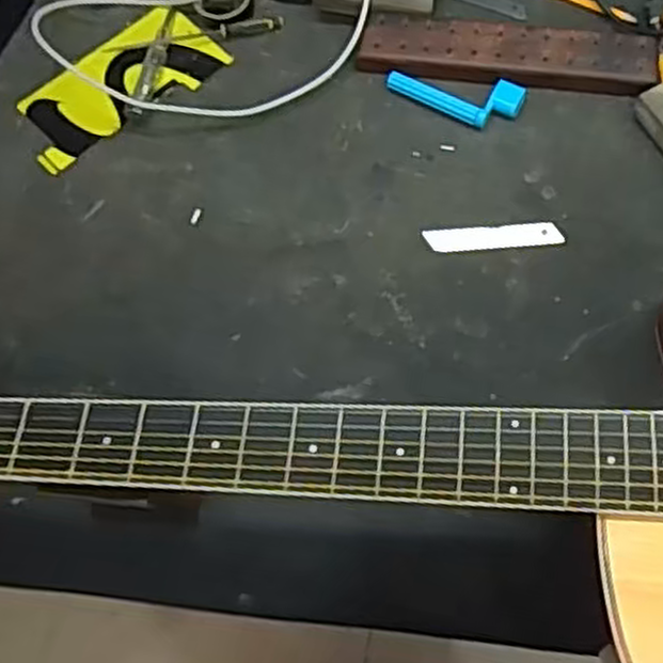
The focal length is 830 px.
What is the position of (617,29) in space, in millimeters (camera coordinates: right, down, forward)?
(246, -262, 661)

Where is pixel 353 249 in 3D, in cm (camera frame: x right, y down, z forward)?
(1.9, -6.4, 63.5)

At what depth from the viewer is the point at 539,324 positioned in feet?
1.948

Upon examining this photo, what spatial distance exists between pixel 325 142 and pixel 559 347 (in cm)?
25.1

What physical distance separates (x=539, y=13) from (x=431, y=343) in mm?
313

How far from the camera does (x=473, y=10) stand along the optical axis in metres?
0.684

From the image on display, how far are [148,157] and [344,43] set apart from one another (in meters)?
0.183

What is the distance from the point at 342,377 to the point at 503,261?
147 mm

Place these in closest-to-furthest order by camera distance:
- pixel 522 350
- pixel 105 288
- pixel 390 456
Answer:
pixel 390 456 < pixel 522 350 < pixel 105 288

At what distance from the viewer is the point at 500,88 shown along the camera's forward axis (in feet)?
2.137

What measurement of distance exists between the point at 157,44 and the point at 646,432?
1.678ft

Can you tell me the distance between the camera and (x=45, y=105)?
713mm

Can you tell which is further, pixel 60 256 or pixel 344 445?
pixel 60 256

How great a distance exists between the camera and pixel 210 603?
0.581 m

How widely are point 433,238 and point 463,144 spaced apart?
0.087 meters

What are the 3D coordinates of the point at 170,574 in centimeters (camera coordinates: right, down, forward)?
(-9.7, 15.3, 58.3)

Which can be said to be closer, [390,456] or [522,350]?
[390,456]

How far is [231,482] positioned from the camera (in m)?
0.484

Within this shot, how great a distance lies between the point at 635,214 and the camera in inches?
23.98

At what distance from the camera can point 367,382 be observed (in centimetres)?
59.9

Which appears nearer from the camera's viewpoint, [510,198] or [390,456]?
[390,456]

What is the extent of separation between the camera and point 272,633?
1.348m

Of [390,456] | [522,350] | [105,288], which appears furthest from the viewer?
[105,288]
